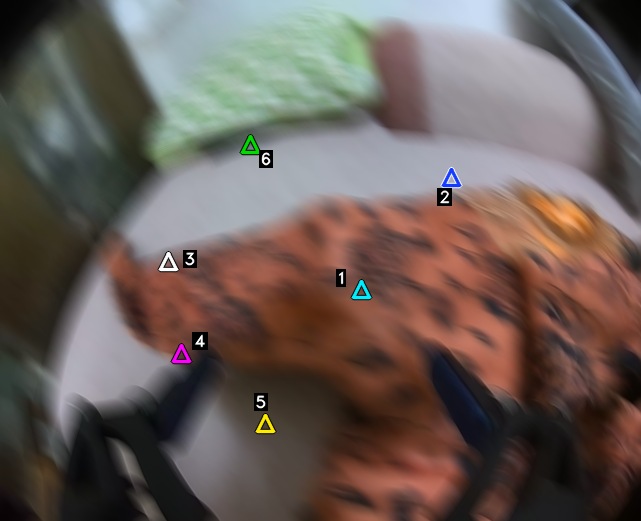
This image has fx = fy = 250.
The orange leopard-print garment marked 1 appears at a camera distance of 18.5 centimetres.
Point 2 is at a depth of 26.1 centimetres.
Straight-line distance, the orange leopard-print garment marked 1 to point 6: 37.3 centimetres.
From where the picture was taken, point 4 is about 19.1 centimetres away.
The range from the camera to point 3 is 29.3 centimetres.
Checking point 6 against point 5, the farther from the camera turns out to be point 6.
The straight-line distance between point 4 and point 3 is 15.9 centimetres.
